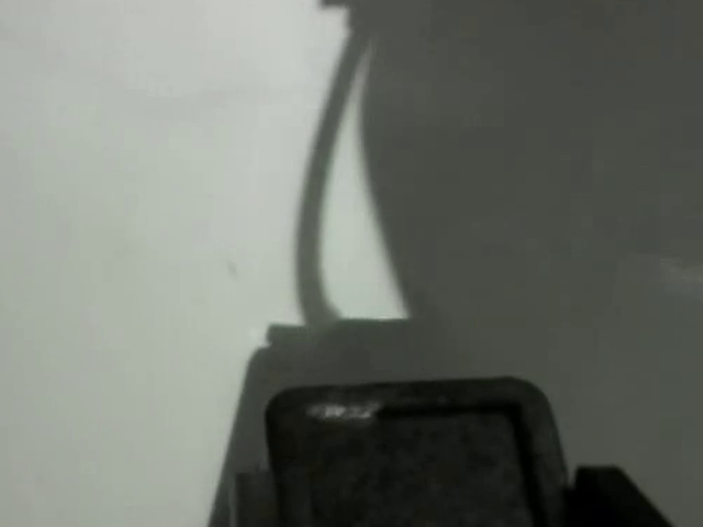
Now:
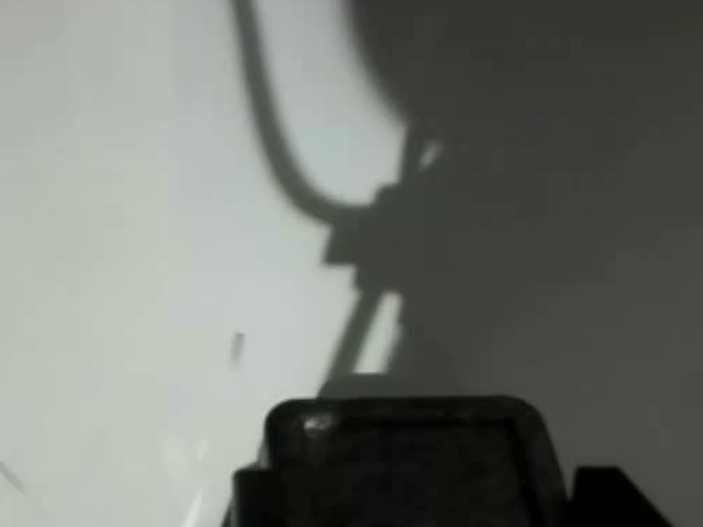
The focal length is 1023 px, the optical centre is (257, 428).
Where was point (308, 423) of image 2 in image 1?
moved
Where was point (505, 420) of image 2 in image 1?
moved
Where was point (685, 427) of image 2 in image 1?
out of view
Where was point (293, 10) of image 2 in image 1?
out of view
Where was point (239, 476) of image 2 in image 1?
on the gripper
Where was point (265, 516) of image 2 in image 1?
on the gripper
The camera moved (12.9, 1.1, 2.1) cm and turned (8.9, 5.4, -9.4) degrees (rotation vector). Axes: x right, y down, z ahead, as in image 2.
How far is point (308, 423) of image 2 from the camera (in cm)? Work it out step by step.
Match in image 1: it moved, so can't triangulate
Depth by eye: about 16.6 cm
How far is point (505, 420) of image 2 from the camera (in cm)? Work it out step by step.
Match in image 1: it moved, so can't triangulate
Depth by eye: about 16.9 cm
